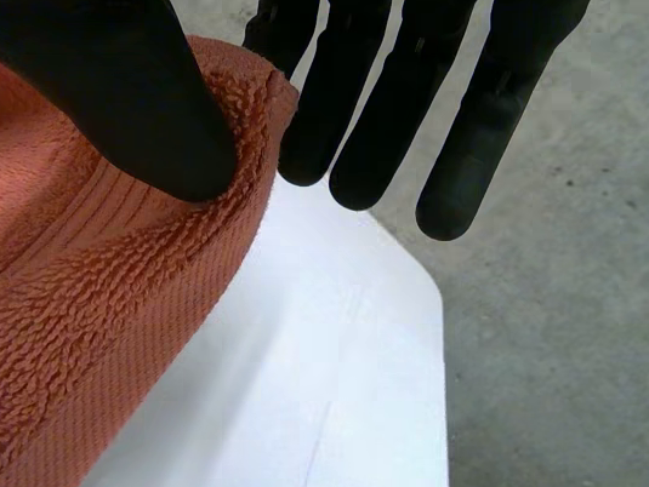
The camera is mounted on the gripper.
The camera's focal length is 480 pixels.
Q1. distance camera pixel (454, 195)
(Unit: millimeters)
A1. I'd say 122 mm.

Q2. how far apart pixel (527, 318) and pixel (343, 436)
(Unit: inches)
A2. Somewhere around 17.1 in.

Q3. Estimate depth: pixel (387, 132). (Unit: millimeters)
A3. 135 mm or so.

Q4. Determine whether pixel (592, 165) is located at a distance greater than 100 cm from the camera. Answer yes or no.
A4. No.

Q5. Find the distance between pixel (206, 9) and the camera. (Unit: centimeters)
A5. Its depth is about 59.5 cm.

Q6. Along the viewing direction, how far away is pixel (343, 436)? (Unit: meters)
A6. Close to 0.333 m.

